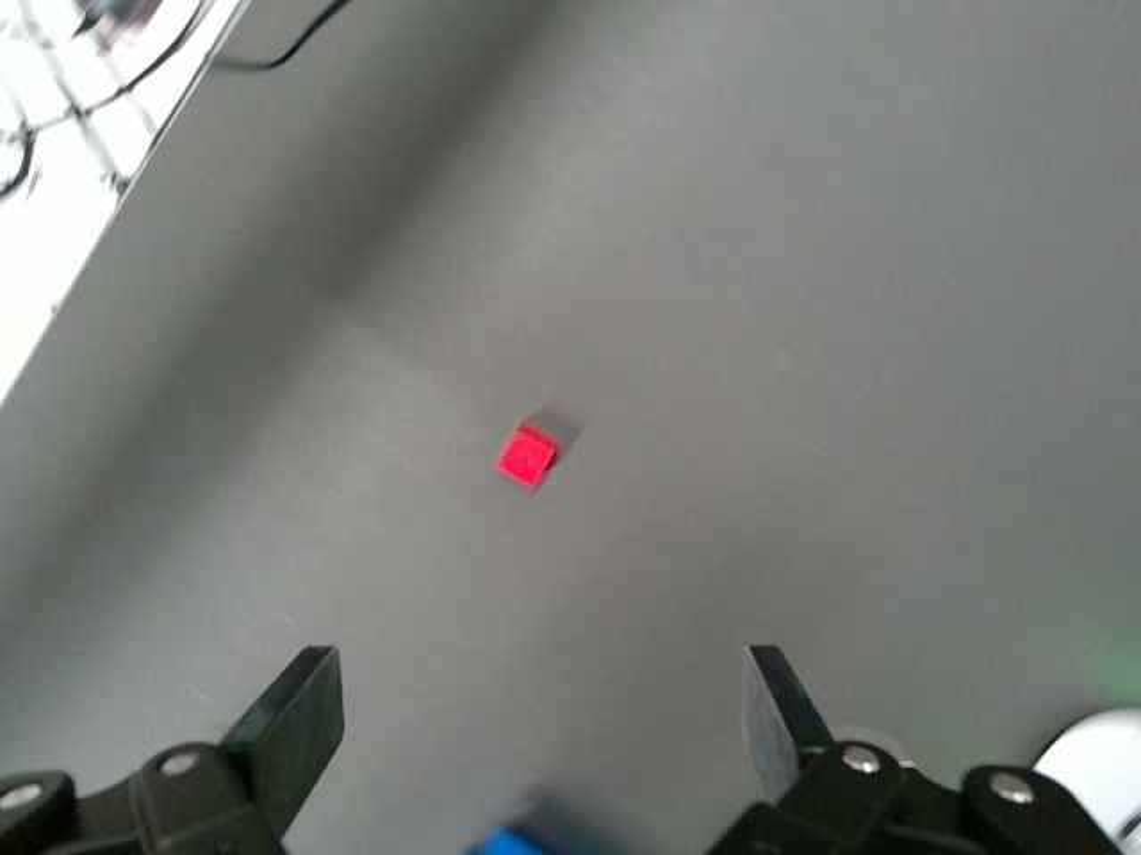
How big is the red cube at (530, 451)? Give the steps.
True size ≈ 4.4 cm
Edges: (515, 478), (541, 433)
Size in the image = √((541 - 515)² + (478 - 433)²) = 52 px
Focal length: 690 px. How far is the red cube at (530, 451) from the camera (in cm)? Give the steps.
Distance from the camera = focal length · true size / size in the image = 690 · 4.4 / 52 = 58.4 cm
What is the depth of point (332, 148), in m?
0.56
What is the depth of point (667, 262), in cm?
55.9
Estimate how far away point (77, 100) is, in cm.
55.5
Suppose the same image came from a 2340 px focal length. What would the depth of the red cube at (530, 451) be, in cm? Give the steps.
Distance from the camera = focal length · true size / size in the image = 2340 · 4.4 / 52 = 198.0 cm
